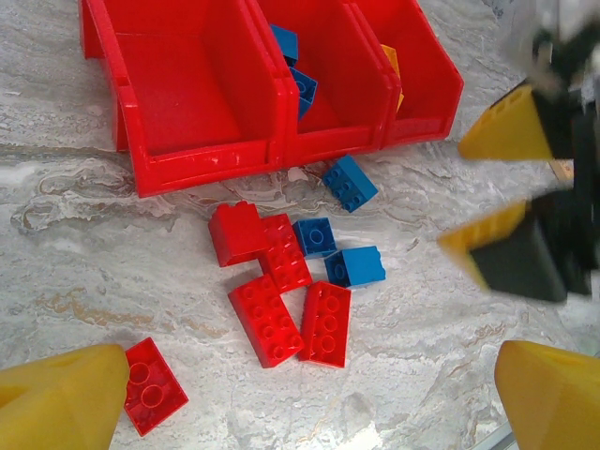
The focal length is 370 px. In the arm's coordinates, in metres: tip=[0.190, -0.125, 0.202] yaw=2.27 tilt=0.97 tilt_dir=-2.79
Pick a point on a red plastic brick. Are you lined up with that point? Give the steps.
Red plastic brick: pixel (155, 394)
Where the gripper would land if it went straight down: (184, 383)
Offset right in the image ~ -0.020 m
Offset up in the image ~ -0.008 m
Image right, in the arm's axes = (cos(yaw), sin(yaw)) = (cos(2.27), sin(2.27)) = (-0.644, 0.765)
Image up, in the arm's axes = (-sin(yaw), cos(yaw)) = (-0.765, -0.644)
Move = offset right * image right + offset up * image up = -0.020 * (-0.644, 0.765) + (-0.008) * (-0.765, -0.644) = (0.019, -0.010) m
New position = tip + move = (0.190, -0.125) + (0.019, -0.010) = (0.209, -0.135) m
Length of the move = sqrt(0.019**2 + (-0.010)**2) = 0.021 m
Lined up (within 0.02 m)? 0.021 >= 0.02, so no
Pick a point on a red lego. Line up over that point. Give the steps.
Red lego: pixel (325, 319)
Where the gripper would land if it went straight down: (184, 383)
Offset right in the image ~ 0.102 m
Offset up in the image ~ 0.050 m
Image right, in the arm's axes = (cos(yaw), sin(yaw)) = (cos(2.27), sin(2.27)) = (-0.644, 0.765)
Image up, in the arm's axes = (-sin(yaw), cos(yaw)) = (-0.765, -0.644)
Move = offset right * image right + offset up * image up = 0.102 * (-0.644, 0.765) + 0.050 * (-0.765, -0.644) = (-0.104, 0.046) m
New position = tip + move = (0.190, -0.125) + (-0.104, 0.046) = (0.086, -0.079) m
Length of the move = sqrt((-0.104)**2 + 0.046**2) = 0.114 m
Lined up already (within 0.02 m)? 0.114 >= 0.02, so no
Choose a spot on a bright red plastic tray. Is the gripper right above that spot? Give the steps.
Bright red plastic tray: pixel (204, 91)
Where the gripper would land if it went straight down: (184, 383)
Offset right in the image ~ -0.018 m, after correcting for the viewing angle (in raw pixels, the point is right of the landing spot)
Offset up in the image ~ 0.253 m
Image right, in the arm's axes = (cos(yaw), sin(yaw)) = (cos(2.27), sin(2.27)) = (-0.644, 0.765)
Image up, in the arm's axes = (-sin(yaw), cos(yaw)) = (-0.765, -0.644)
Move = offset right * image right + offset up * image up = -0.018 * (-0.644, 0.765) + 0.253 * (-0.765, -0.644) = (-0.182, -0.177) m
New position = tip + move = (0.190, -0.125) + (-0.182, -0.177) = (0.008, -0.302) m
Length of the move = sqrt((-0.182)**2 + (-0.177)**2) = 0.254 m
Lined up (within 0.02 m)? 0.254 >= 0.02, so no
